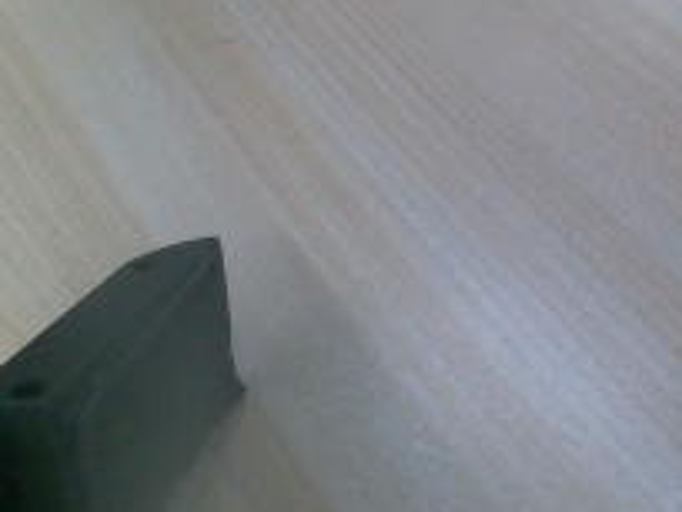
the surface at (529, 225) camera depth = 0.109 metres.
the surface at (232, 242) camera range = 0.116 metres.
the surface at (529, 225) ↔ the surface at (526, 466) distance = 0.036 metres.
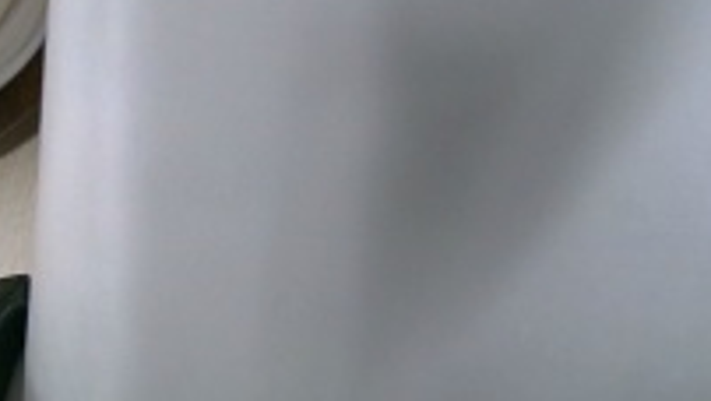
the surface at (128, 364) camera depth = 0.058 metres.
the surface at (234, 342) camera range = 0.055 metres.
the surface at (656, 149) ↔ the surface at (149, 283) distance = 0.036 metres.
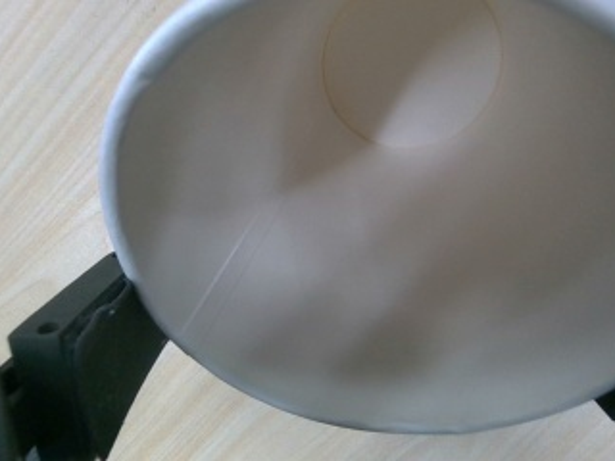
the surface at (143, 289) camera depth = 0.075 metres.
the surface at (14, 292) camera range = 0.197 metres.
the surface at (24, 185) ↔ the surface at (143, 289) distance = 0.153 metres.
